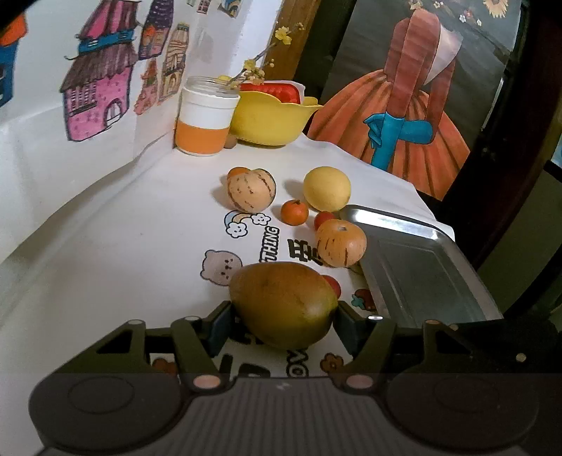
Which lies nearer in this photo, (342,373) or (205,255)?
(342,373)

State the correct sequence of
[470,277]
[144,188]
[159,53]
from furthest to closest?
[470,277] > [144,188] > [159,53]

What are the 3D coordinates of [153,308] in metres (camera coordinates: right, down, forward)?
(-0.084, 0.042, 0.150)

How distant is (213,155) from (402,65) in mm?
682

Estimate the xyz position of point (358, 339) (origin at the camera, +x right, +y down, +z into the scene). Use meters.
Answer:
(0.034, 0.043, 0.107)

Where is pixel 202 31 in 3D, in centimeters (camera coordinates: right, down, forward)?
(-11.3, -29.8, 26.2)

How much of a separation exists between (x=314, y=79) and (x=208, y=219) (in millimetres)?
666

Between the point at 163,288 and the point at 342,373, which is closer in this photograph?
the point at 342,373

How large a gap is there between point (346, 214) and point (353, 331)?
0.218 meters

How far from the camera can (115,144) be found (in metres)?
0.179

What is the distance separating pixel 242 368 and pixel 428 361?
0.360 ft

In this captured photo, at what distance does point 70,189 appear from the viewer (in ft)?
0.447

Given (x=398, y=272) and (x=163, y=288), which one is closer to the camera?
(x=163, y=288)

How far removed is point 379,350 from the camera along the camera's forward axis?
72 mm

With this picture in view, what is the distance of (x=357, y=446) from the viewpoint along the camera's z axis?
0.035m

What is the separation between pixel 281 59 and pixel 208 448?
627mm

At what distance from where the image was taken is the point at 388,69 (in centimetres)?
62.2

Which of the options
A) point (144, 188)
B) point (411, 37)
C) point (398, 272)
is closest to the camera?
point (144, 188)

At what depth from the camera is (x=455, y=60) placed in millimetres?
551

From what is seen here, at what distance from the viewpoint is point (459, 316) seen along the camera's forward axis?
0.235m

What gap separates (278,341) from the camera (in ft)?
0.445

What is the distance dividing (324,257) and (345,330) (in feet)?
0.355

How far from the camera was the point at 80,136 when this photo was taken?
0.133 m
